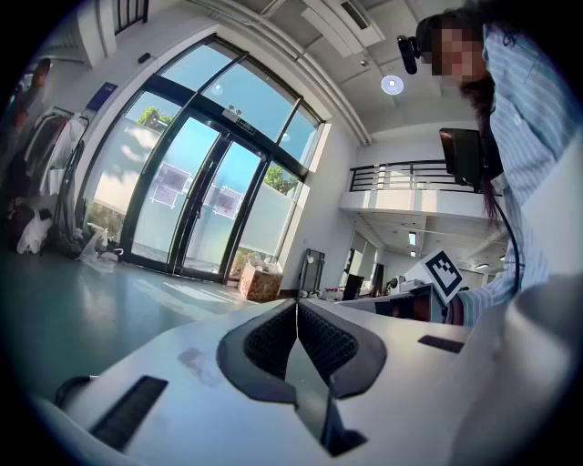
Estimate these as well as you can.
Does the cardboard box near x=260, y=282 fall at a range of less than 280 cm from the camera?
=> Yes
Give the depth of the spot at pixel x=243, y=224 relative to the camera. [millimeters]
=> 2263 mm
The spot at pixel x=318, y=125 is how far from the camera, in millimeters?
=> 3105 mm
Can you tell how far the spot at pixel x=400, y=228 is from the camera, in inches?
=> 161.5 in
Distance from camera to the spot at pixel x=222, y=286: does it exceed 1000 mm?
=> Yes
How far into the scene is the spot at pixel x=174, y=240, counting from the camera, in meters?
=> 1.584 m
